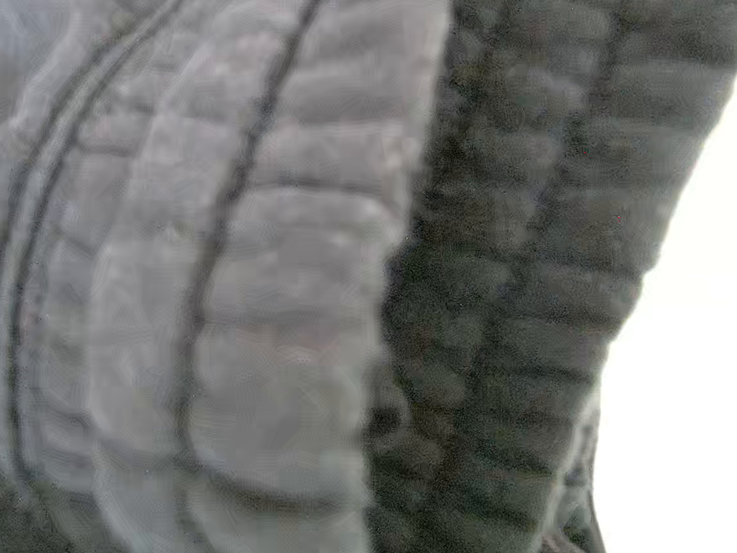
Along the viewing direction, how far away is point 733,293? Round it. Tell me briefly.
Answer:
About 11 cm from the camera.
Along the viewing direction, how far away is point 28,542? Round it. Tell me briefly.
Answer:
About 5 cm from the camera.
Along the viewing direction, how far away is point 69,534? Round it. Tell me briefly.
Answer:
About 5 cm from the camera.
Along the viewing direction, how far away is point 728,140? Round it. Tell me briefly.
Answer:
About 12 cm from the camera.
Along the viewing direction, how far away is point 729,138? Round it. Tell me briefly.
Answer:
About 12 cm from the camera.
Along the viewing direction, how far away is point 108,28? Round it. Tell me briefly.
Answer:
About 5 cm from the camera.
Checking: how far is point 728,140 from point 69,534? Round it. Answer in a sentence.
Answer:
I get 15 cm.
